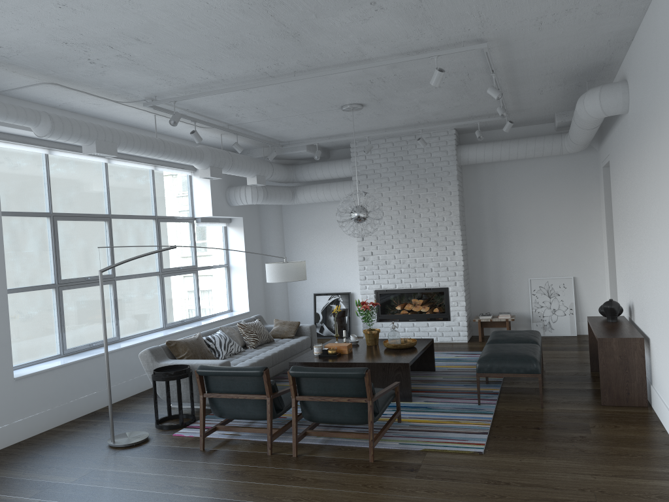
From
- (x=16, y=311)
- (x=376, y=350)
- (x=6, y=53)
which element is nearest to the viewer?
(x=6, y=53)

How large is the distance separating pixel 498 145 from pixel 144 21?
5969mm

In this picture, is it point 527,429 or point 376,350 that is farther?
point 376,350

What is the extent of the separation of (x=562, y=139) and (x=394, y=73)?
3820mm

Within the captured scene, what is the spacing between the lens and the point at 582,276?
871 centimetres

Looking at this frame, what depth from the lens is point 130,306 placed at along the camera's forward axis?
24.4 metres

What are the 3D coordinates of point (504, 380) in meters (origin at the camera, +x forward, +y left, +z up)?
(6.40, -1.88, -1.42)

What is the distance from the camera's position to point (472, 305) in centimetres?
928

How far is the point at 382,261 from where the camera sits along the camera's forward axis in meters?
9.13

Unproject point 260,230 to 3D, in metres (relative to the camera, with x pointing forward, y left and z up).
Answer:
(10.18, 1.30, 0.36)

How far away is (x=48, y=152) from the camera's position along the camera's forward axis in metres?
6.26

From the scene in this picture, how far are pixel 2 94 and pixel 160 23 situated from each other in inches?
93.3

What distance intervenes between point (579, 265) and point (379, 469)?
5.83 metres

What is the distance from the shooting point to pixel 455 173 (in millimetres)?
8697

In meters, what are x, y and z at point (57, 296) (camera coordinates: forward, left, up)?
(6.30, 3.01, -0.49)

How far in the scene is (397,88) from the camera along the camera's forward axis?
6142 millimetres

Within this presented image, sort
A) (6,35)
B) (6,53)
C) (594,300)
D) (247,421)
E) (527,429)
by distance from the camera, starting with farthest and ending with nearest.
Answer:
(594,300)
(247,421)
(527,429)
(6,53)
(6,35)

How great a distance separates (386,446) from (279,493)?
1.06m

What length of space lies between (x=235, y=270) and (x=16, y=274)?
1271 cm

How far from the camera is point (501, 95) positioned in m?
5.54

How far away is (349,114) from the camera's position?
23.8 ft

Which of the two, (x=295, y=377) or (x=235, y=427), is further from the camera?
(x=235, y=427)
